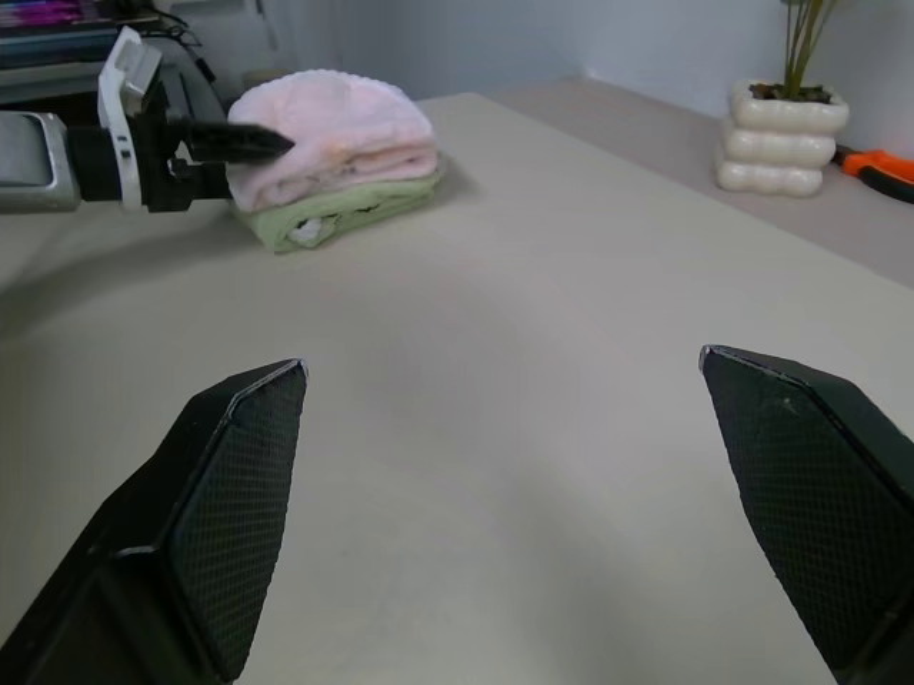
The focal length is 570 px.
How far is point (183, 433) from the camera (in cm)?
6.8
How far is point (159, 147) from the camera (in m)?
0.376
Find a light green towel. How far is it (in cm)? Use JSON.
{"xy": [316, 220], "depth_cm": 42.9}
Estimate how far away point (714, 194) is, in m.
0.505
